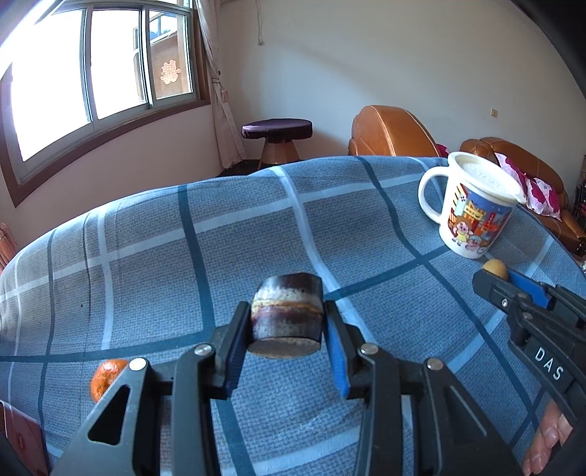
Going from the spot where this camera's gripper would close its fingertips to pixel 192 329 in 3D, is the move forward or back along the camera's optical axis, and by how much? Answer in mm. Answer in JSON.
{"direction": "forward", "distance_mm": 24}

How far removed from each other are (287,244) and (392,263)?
103 mm

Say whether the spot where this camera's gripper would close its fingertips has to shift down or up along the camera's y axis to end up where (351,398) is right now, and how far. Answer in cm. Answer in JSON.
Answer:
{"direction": "down", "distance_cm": 1.8}

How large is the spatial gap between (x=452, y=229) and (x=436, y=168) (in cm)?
6.9

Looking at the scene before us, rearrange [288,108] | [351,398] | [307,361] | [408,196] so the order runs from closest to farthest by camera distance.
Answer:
1. [351,398]
2. [307,361]
3. [408,196]
4. [288,108]

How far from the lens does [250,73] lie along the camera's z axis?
169.7 centimetres

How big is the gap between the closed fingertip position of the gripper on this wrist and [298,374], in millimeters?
45

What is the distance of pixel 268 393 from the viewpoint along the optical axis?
0.390 feet

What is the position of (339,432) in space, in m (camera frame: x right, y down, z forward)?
(0.031, 0.106, 0.096)

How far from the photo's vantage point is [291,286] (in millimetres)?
106

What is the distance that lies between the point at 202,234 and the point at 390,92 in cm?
234.1

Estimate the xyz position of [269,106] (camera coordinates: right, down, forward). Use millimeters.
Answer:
(-169, -1466, 1926)

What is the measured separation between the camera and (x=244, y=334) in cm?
9.5

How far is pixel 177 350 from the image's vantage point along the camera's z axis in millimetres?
140

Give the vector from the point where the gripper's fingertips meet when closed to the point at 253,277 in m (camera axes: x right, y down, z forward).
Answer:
(-0.028, -0.011, 0.060)

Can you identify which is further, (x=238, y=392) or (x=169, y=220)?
(x=169, y=220)

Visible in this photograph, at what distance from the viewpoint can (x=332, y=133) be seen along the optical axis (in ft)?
6.650

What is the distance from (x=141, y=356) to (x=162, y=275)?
7.8 centimetres

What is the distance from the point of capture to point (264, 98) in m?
1.874

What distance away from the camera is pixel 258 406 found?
0.368 feet

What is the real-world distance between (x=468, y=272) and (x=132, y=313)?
1.103 feet

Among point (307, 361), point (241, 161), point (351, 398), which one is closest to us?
point (351, 398)

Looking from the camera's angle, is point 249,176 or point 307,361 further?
point 249,176

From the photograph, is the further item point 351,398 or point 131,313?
point 131,313

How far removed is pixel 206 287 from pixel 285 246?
0.261 feet

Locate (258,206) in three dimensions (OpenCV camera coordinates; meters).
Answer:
(-0.026, -0.042, 0.207)

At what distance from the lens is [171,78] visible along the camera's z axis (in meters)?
1.251
